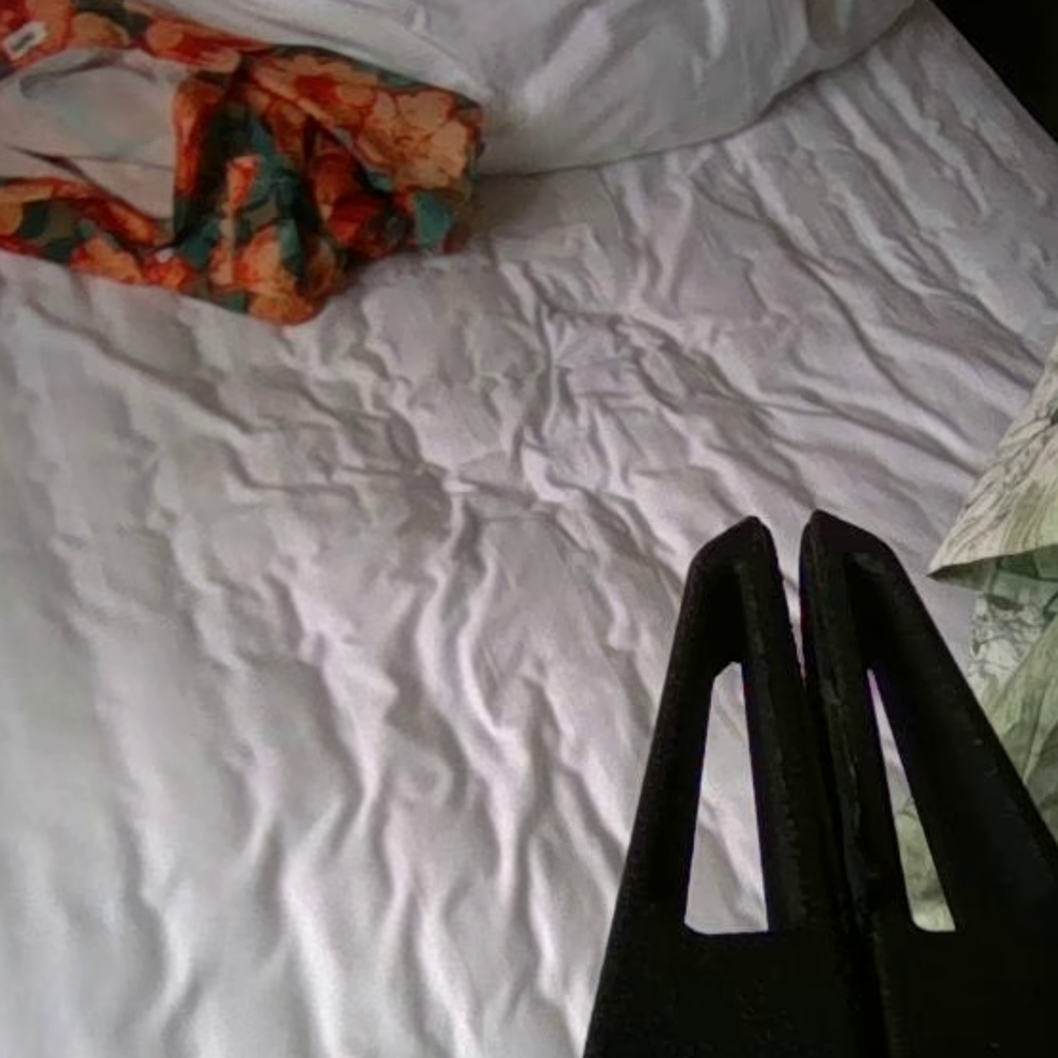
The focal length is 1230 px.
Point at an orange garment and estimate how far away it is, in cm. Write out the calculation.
Location: (220, 159)
Edge pixels: (145, 286), (219, 30)
Span in the image = √((219 - 145)² + (286 - 30)²) = 266 px
True span ≈ 20.7 cm
Depth = focal length · true span / span in the image = 1230 · 20.7 / 266 = 95.7 cm
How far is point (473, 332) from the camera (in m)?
0.967
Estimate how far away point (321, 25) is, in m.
0.977
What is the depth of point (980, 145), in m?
1.166
